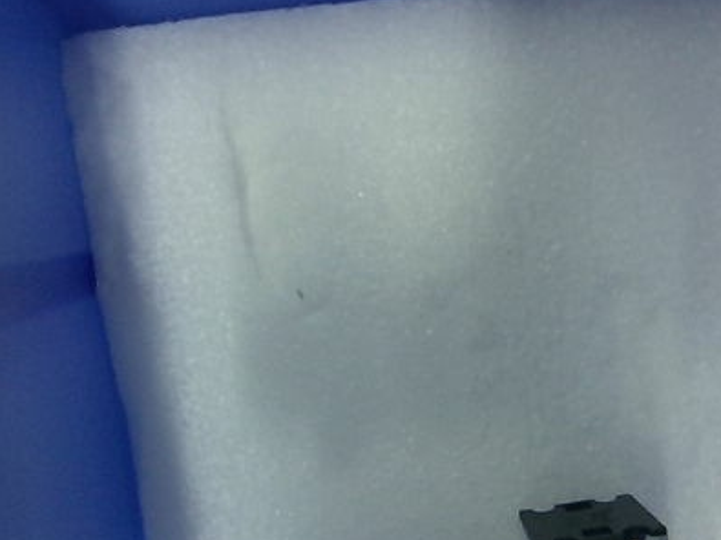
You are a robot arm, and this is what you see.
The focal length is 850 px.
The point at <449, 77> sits 20.7 cm from the camera.
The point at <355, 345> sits 21.2 cm from the camera.
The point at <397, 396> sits 21.3 cm from the camera.
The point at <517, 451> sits 21.3 cm from the camera.
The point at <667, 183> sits 20.5 cm from the camera.
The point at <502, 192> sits 20.8 cm from the camera.
